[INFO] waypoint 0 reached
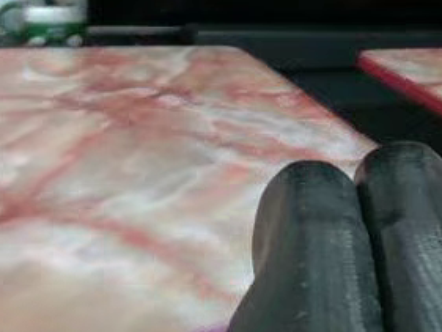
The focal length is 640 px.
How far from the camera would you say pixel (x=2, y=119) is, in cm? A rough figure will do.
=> ~53 centimetres
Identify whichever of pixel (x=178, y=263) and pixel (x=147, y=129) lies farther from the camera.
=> pixel (x=147, y=129)
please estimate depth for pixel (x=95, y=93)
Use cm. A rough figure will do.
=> ~60 centimetres
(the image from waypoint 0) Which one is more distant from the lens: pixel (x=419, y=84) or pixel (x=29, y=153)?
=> pixel (x=419, y=84)
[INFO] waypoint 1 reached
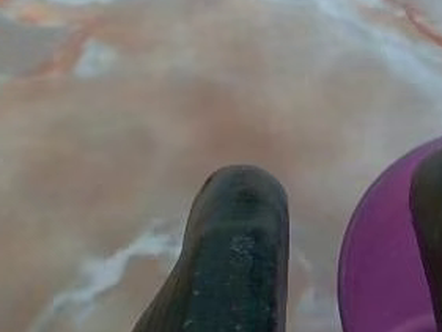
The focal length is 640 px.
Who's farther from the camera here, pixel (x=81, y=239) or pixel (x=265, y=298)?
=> pixel (x=81, y=239)
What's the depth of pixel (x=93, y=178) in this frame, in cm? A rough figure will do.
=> ~24 centimetres
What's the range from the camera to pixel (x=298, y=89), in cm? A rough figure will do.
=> ~26 centimetres
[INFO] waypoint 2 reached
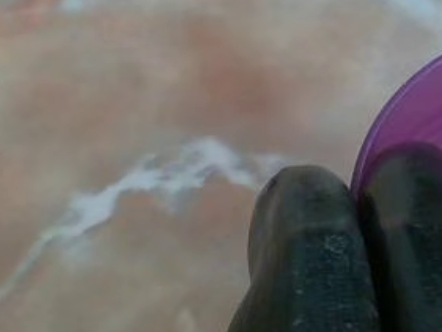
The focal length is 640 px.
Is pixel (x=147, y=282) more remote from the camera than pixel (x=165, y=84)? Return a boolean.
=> false
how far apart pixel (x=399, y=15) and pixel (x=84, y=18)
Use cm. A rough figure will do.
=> ~12 centimetres
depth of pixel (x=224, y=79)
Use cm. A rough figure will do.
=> ~23 centimetres
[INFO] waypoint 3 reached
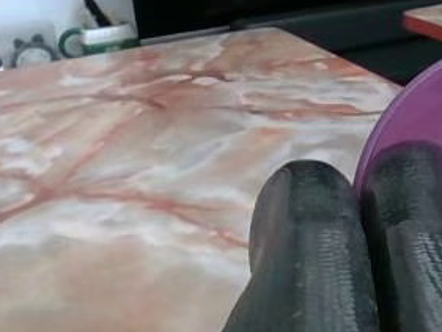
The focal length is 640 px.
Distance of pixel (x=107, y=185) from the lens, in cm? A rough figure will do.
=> ~42 centimetres
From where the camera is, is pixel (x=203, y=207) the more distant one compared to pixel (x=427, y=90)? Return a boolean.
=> true
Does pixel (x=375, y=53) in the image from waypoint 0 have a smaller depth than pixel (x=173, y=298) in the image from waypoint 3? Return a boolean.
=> false
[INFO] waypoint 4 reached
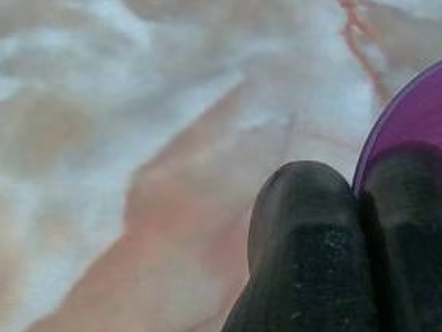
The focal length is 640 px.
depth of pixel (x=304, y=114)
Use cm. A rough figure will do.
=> ~22 centimetres
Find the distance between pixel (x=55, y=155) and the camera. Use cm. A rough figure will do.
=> ~21 centimetres
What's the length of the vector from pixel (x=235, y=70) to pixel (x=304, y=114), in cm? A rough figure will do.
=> ~3 centimetres
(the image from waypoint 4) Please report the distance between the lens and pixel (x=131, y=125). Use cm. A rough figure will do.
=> ~22 centimetres
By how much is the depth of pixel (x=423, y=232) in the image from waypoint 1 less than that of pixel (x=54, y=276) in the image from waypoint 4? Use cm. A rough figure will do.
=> 11 centimetres
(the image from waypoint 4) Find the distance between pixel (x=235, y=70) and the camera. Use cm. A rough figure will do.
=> ~23 centimetres
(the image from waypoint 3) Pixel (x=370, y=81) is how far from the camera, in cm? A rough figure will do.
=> ~56 centimetres
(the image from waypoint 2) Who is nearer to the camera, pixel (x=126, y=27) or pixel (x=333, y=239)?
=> pixel (x=333, y=239)
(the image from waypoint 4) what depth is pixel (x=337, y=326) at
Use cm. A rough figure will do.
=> ~6 centimetres
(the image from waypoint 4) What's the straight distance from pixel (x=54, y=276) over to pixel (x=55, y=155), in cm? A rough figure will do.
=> ~4 centimetres
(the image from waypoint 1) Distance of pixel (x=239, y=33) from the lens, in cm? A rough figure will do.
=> ~28 centimetres
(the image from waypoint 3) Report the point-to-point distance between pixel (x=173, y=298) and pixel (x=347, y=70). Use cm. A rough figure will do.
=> ~36 centimetres
